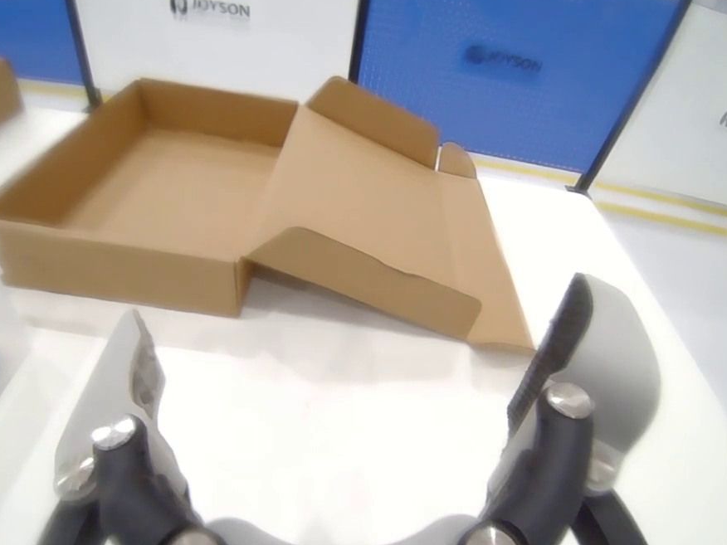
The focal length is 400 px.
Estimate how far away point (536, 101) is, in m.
2.169
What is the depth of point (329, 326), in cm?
35.1
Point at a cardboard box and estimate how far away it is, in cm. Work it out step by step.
Pixel: (178, 189)
Endpoints: (31, 168), (490, 221)
Size in pixels = √((490 − 31)² + (221 − 168)²) = 462 px
Real size ≈ 49.0 cm
Depth = focal length × real size ÷ size in pixels = 400 × 49.0 ÷ 462 = 42.4 cm
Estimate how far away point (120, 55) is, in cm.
216.6
